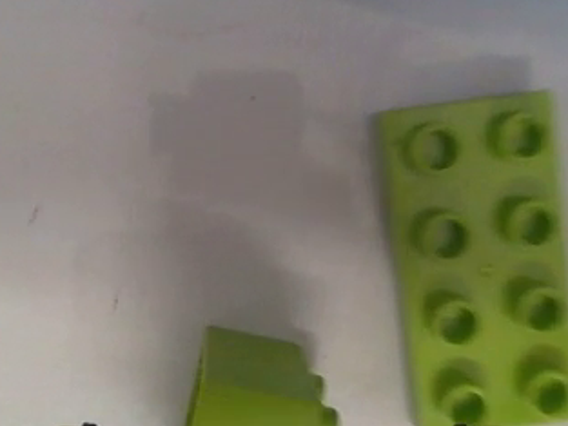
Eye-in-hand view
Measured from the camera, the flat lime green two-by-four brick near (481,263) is 13.5 cm away.
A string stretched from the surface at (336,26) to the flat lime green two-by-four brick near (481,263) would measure 5.3 cm.
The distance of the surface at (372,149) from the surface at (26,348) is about 7.8 cm.
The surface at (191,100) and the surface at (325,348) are 5.5 cm apart.
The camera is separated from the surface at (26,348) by 13.8 cm.
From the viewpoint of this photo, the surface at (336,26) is 13.5 cm away.
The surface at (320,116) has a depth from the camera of 13.7 cm.
